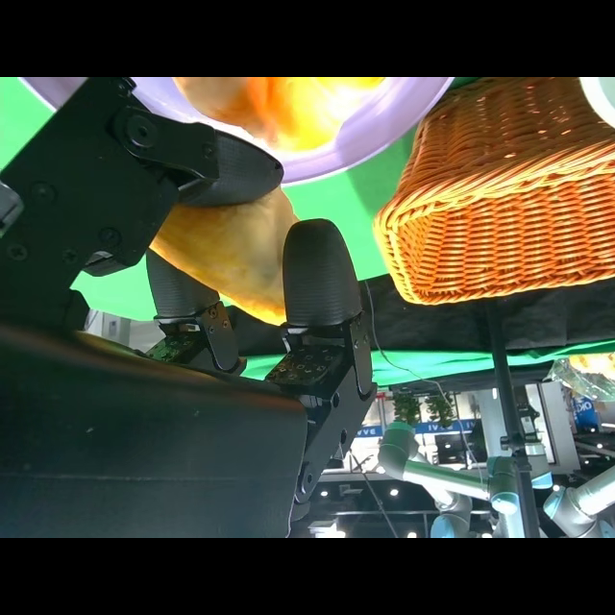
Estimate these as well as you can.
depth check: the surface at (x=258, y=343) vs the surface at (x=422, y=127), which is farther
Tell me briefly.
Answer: The surface at (x=258, y=343) is farther.
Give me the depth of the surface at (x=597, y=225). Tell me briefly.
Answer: 31.1 cm from the camera.
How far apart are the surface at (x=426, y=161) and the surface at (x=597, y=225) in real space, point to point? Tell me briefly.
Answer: My estimate is 20.2 cm.
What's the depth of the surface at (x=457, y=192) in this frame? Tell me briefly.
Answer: Looks like 18.7 cm.
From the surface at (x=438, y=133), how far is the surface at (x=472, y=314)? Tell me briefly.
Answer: It comes to 62.6 cm.
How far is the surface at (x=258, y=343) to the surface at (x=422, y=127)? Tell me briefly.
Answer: Close to 64.3 cm.
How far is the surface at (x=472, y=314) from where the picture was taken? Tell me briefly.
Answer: Looks like 78.0 cm.
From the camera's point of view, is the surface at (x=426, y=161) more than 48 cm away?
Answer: nope
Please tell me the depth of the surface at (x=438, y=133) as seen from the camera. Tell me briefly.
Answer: 22.3 cm from the camera.
